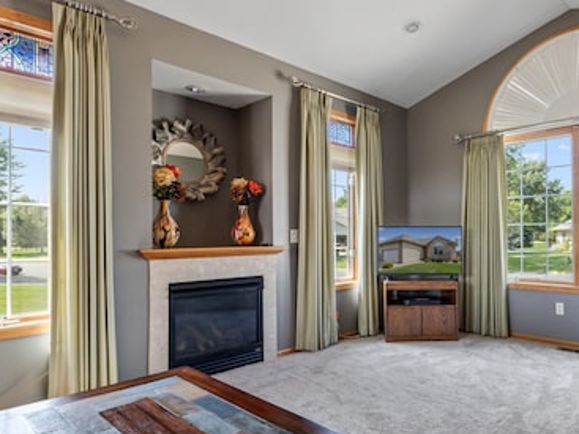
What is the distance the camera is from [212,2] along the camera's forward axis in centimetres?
334

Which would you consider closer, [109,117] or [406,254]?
[109,117]

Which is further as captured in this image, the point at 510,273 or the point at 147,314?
the point at 510,273

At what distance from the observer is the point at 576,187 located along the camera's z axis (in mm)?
3865

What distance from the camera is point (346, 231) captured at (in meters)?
4.77

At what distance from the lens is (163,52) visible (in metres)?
3.40

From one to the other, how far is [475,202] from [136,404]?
12.7ft

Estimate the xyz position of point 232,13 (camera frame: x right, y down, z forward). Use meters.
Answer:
(-0.39, -1.52, 3.46)

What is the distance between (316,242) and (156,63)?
1917mm

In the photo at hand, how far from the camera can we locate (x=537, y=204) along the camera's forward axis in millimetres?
4156

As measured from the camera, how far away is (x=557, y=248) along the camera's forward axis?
3.98m

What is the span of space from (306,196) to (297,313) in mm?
1104

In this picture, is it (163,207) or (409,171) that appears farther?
(409,171)

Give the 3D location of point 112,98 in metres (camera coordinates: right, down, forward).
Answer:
(-1.12, -0.77, 3.17)

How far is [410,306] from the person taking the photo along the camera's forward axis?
4.24 meters

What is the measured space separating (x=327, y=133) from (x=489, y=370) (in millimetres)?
2630

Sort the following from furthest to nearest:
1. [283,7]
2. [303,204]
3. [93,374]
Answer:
[303,204] → [283,7] → [93,374]

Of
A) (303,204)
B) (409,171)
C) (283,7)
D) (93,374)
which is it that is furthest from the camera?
(409,171)

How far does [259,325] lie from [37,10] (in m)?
2.64

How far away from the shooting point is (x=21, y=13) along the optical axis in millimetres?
2914

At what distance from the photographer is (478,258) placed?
4.38 metres

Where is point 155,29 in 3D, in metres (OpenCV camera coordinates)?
(-0.91, -1.33, 3.37)

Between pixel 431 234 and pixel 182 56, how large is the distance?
280cm
